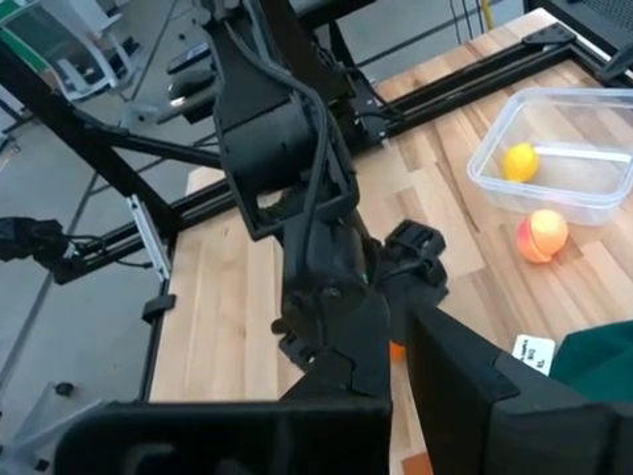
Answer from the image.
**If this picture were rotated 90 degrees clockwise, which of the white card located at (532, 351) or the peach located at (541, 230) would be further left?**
the white card

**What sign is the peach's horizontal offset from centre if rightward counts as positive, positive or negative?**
positive

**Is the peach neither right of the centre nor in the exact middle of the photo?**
no

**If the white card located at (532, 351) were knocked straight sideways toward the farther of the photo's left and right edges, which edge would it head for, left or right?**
left

